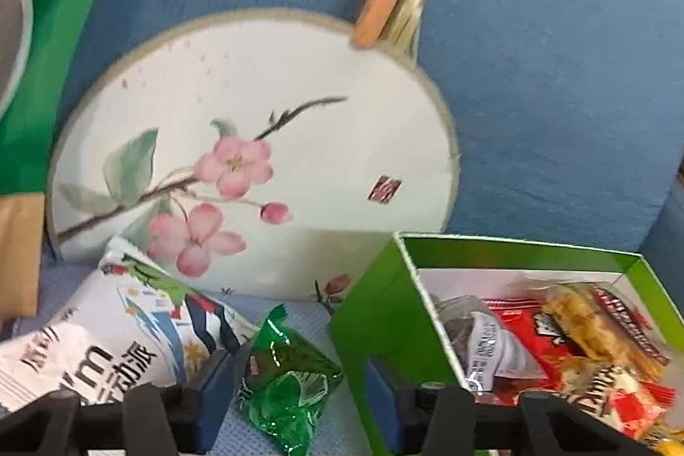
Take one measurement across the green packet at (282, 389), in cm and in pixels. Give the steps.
Physical span: about 3.8 cm
Opposite edges: (251, 421), (320, 352)
Span in the image = sqrt((320 - 251)^2 + (421 - 352)^2) = 98 px
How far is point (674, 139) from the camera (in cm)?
28.6
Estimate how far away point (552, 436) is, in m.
0.072
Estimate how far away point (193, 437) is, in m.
0.092
